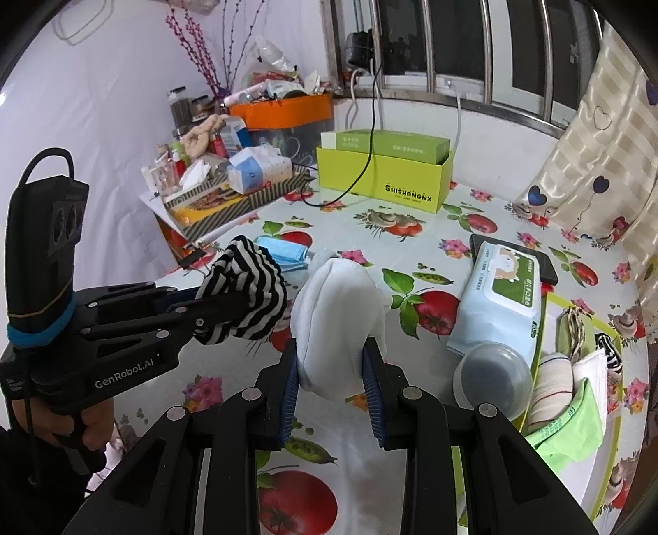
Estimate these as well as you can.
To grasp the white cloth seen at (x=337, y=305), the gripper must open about 4cm.
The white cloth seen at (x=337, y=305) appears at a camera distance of 11cm.
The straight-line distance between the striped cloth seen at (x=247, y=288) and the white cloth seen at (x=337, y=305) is 7cm.
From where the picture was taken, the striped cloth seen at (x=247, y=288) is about 16cm away.
